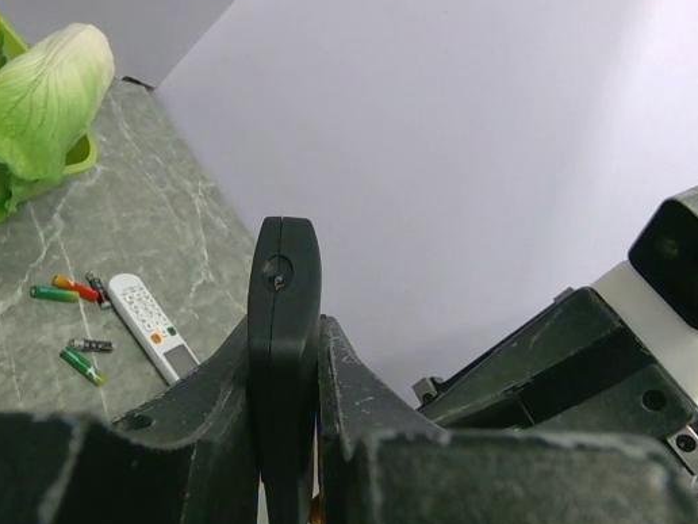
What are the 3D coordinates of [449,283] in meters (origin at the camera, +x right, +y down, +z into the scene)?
(0.155, 0.034, 0.833)

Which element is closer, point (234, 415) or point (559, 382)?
point (234, 415)

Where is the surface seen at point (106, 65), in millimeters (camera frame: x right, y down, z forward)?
(-244, -197, 515)

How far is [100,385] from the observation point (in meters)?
0.452

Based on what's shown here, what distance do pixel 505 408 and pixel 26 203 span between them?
0.509 m

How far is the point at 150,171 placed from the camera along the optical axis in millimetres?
747

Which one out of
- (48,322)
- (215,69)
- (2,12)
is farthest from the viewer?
(215,69)

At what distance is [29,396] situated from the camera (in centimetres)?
39.2

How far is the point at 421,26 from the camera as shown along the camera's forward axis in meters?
0.802

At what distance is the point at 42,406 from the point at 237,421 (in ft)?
1.298

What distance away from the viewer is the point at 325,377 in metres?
0.099

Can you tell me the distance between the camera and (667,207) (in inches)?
7.88

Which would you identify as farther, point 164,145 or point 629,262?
point 164,145

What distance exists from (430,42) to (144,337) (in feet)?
1.952

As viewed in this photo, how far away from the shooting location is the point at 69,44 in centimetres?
46.4

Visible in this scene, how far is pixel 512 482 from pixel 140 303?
0.539 m

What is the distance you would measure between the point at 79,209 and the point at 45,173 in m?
0.217

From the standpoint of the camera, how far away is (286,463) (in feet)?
0.372

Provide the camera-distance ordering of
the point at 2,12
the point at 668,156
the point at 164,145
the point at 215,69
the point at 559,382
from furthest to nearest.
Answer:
the point at 215,69 → the point at 164,145 → the point at 668,156 → the point at 2,12 → the point at 559,382

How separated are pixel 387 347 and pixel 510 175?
329 millimetres

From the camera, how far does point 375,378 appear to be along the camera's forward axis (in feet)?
0.324

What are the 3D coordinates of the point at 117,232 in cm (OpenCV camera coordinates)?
(-27.0, -3.5, 59.9)

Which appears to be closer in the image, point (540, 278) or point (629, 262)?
point (629, 262)
